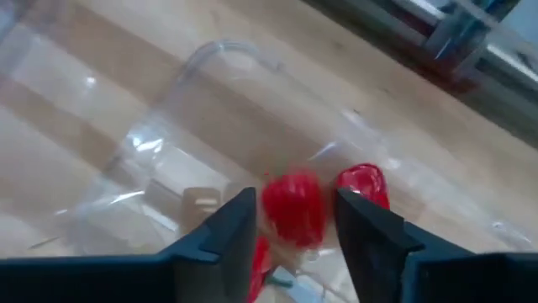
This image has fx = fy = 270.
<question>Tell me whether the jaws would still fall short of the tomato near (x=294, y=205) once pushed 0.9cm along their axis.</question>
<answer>Yes.</answer>
